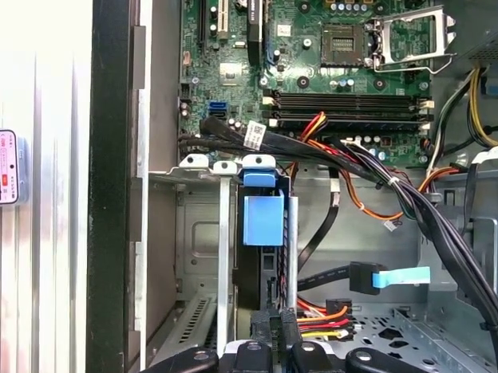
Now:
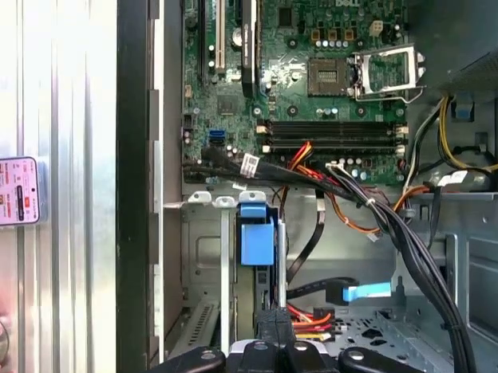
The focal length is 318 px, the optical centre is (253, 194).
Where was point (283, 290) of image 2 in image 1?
[294, 279]
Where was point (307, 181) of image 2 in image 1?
[321, 156]
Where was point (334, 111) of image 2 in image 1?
[350, 82]
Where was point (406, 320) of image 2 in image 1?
[427, 320]
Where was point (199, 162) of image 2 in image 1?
[198, 136]
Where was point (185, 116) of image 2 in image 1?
[182, 86]
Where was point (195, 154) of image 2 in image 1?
[193, 128]
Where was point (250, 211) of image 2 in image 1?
[255, 179]
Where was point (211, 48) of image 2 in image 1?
[213, 9]
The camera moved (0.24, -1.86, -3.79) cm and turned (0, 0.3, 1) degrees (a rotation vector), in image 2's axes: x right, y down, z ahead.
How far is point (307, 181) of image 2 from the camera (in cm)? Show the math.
In image 1: (321, 156)
Lens distortion: small
With the camera's turn undone = (321, 156) rotated by (0, -0.3, -1) degrees = (319, 155)
Shift in y = 155 - 181 = -26 px
Pixels from centre = 155 - 194 = -39 px
Depth = (focal length * move down - pixels from centre * move ahead) / shift = (318 * (-1.86) - (-39) * (-3.79)) / (-26) = (-591.48 - 147.81) / (-26) = -739.29 / (-26) = 28.4 cm
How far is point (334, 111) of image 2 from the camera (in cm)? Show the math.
In image 1: (350, 82)
Lens distortion: small
With the camera's turn undone = (350, 82) rotated by (0, -0.3, -1) degrees = (346, 81)
Shift in y = 81 - 111 = -30 px
Pixels from centre = 81 - 194 = -113 px
Depth = (focal length * move down - pixels from centre * move ahead) / shift = (318 * (-1.86) - (-113) * (-3.79)) / (-30) = (-591.48 - 428.27) / (-30) = -1019.75 / (-30) = 34.0 cm
